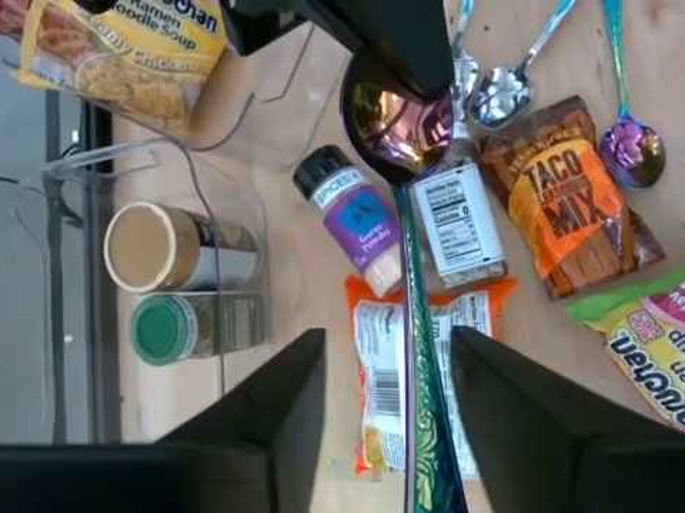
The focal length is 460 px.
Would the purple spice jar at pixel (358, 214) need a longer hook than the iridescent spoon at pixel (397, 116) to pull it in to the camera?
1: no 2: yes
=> 2
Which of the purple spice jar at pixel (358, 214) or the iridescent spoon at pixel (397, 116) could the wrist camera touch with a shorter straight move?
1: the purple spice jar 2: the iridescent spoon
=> 2
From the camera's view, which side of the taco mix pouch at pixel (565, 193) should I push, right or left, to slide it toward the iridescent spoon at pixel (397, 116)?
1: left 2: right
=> 2
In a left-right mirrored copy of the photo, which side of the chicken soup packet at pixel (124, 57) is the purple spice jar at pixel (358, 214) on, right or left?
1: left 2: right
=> 1
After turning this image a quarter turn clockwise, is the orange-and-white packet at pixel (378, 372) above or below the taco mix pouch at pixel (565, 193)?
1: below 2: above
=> 2
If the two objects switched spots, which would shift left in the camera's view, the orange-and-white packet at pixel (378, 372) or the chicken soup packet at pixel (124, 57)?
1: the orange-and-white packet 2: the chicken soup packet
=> 1
